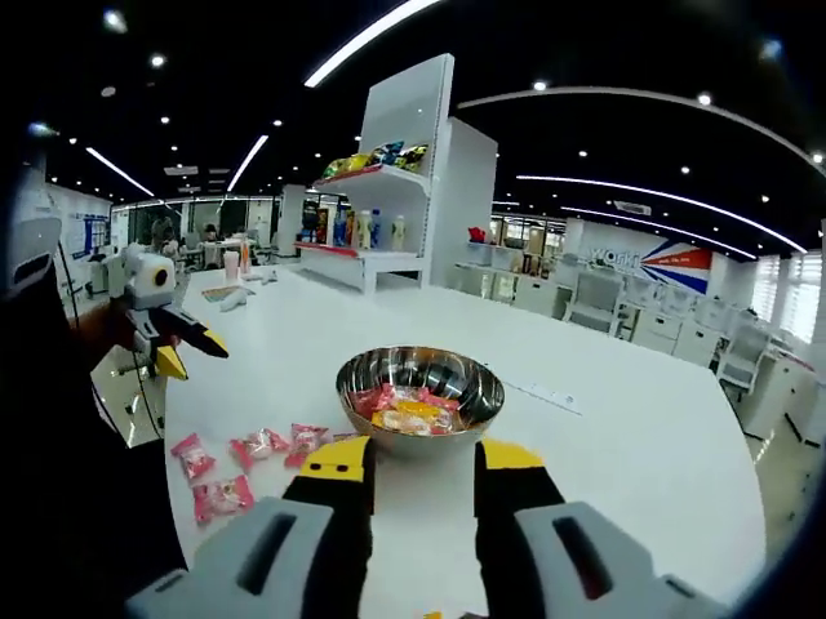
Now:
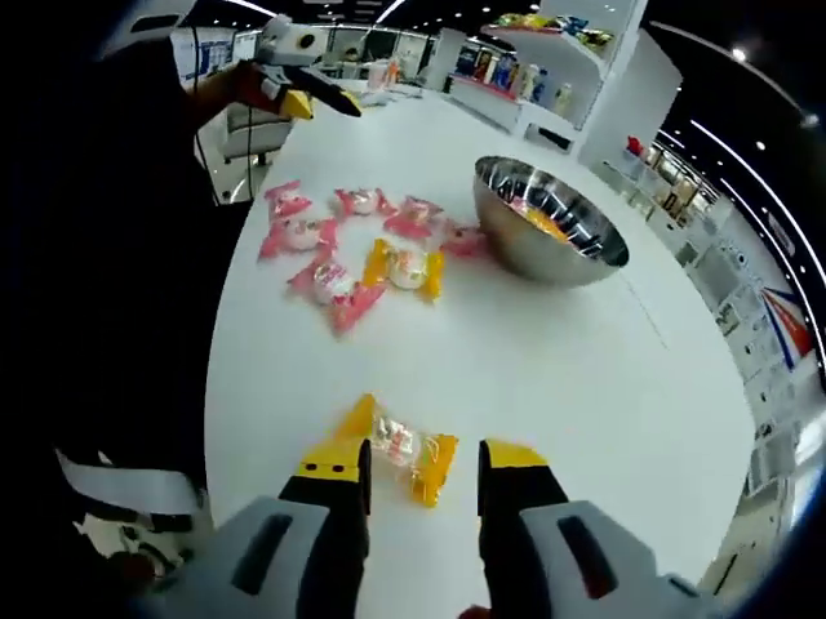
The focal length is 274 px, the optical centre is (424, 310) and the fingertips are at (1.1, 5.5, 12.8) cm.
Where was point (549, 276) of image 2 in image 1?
[437, 455]
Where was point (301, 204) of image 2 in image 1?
[208, 463]
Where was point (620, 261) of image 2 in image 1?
[497, 407]
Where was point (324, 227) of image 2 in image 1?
[237, 486]
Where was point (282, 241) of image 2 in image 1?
[209, 509]
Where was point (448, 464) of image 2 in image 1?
out of view
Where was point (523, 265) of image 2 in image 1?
[408, 454]
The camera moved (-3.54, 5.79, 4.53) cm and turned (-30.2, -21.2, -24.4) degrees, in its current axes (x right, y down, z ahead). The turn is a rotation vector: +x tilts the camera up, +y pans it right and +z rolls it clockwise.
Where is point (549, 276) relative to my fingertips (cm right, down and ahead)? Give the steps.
Same point in image 1: (437, 455)
Lens distortion: too large to triangulate
Estimated depth ~ 24.1 cm
Right of the camera ~ 11.9 cm
Down from the camera ~ -3.3 cm
From the fingertips = (right, down, depth) - fingertips = (11.9, -3.3, 24.1) - (1.1, 5.5, 12.8) = (10.8, -8.8, 11.3) cm
Between the fingers? no
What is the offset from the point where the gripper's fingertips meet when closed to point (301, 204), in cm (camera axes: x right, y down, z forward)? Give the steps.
Same point in image 1: (208, 463)
Lens distortion: too large to triangulate
Estimated depth ~ 26.7 cm
Right of the camera ~ -13.8 cm
Down from the camera ~ -11.9 cm
From the fingertips = (right, down, depth) - fingertips = (-13.8, -11.9, 26.7) - (1.1, 5.5, 12.8) = (-14.9, -17.4, 13.9) cm
Between the fingers? no
